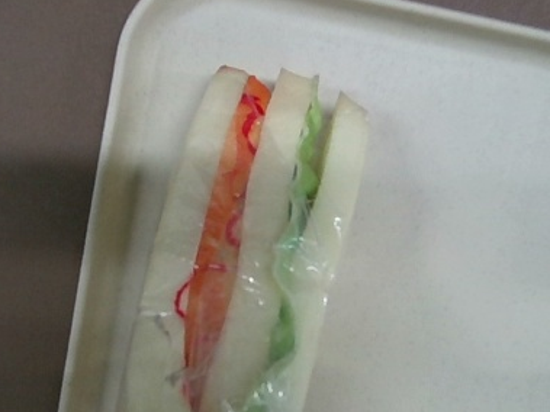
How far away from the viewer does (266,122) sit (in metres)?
0.152

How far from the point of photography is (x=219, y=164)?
0.473 feet

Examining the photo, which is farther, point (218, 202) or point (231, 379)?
point (218, 202)

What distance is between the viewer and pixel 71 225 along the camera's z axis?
0.205 m

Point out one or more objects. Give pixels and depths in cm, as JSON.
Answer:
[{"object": "wrapped wedge", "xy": [243, 311], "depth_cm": 12.5}]

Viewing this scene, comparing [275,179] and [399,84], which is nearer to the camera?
[275,179]

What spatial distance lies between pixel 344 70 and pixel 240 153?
0.068 m

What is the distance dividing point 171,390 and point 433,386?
123mm

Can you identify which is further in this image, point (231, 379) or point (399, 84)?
point (399, 84)

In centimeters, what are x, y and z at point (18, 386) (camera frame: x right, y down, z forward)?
(-9.4, 6.6, 21.2)

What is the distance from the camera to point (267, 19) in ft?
0.636

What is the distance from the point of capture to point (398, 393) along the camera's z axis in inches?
8.14

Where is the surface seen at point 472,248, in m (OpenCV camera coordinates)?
(0.071, 0.015, 0.201)

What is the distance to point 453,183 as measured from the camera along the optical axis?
199 mm

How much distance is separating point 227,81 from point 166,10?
0.052 metres

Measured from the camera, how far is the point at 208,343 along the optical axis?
12.2 centimetres

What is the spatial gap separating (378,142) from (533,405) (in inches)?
4.48

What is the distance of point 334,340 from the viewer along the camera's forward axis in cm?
20.5
